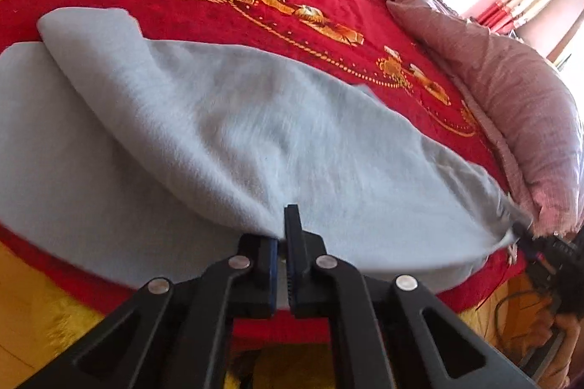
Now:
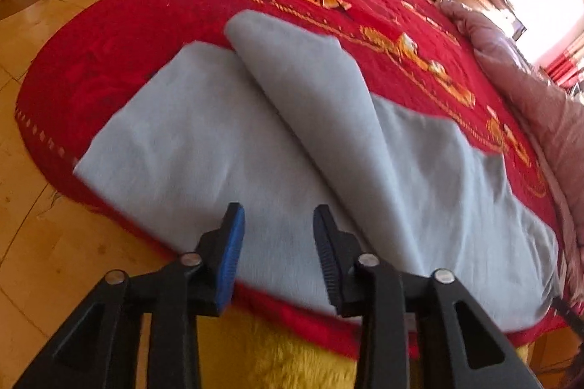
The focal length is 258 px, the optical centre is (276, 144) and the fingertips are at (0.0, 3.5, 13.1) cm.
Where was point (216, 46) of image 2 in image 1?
[29, 41]
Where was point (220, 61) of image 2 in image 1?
[26, 50]
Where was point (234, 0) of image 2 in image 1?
out of view
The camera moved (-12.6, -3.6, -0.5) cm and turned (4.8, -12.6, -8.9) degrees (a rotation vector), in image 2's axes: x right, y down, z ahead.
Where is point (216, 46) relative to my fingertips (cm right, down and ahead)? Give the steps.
Same point in image 1: (29, 41)
Lens distortion: too large to triangulate
Depth ≈ 19.6 cm
Right of the camera ≈ -4.9 cm
Down from the camera ≈ -8.0 cm
From the fingertips = (right, down, depth) − fingertips = (-4.9, -8.0, 19.6) − (0.0, 3.5, 13.1) = (-4.9, -11.5, 6.5) cm
Between the fingers? no
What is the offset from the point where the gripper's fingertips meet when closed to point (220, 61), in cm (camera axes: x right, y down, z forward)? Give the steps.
Same point in image 1: (26, 50)
Lens distortion: too large to triangulate
Depth ≈ 18.7 cm
Right of the camera ≈ -4.3 cm
Down from the camera ≈ -6.4 cm
From the fingertips = (right, down, depth) − fingertips = (-4.3, -6.4, 18.7) − (0.0, 3.5, 13.1) = (-4.3, -9.9, 5.6) cm
Between the fingers? no
